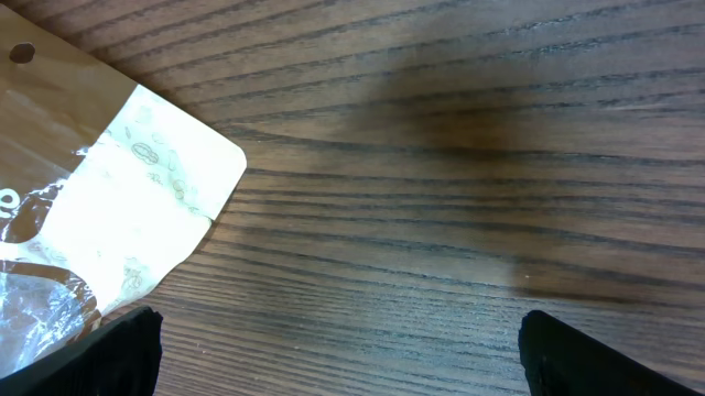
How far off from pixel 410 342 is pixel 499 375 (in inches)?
1.19

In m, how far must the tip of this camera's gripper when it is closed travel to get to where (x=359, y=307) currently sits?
0.03

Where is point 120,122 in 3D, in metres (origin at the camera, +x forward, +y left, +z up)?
(0.133, 0.086, 0.028)

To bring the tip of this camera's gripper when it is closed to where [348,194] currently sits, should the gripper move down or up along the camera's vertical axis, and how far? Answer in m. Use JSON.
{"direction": "up", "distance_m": 0.036}

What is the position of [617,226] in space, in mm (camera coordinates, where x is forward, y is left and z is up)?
(95, -72, -8)

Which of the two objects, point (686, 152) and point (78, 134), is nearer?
point (686, 152)

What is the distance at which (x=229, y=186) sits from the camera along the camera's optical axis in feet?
0.42

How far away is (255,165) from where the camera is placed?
12.4 cm

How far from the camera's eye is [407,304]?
12.0 cm

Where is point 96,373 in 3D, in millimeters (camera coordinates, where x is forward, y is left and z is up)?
(71, 51, -36)

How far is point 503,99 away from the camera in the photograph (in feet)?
0.31

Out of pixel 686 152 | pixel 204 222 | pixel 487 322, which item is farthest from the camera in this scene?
pixel 204 222

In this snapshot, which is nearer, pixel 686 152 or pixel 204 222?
pixel 686 152

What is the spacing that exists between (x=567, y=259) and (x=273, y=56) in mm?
106

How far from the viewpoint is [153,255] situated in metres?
0.14

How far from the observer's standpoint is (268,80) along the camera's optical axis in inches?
4.51

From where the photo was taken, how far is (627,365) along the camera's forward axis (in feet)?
0.21

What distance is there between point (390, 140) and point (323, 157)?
2.3cm

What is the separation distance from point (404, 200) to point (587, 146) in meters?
0.05

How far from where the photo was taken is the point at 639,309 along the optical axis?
9.8 cm

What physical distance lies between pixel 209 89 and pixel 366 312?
0.10 metres

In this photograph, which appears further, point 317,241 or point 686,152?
point 317,241

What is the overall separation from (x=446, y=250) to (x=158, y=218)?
0.11 meters

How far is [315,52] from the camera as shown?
0.11 meters

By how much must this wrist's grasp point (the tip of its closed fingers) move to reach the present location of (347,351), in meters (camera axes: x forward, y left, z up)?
(0.038, 0.001, -0.023)

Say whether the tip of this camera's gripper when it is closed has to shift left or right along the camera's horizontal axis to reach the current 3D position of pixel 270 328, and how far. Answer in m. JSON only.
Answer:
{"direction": "left", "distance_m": 0.031}

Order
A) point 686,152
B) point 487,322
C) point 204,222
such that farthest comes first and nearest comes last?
point 204,222 > point 487,322 > point 686,152
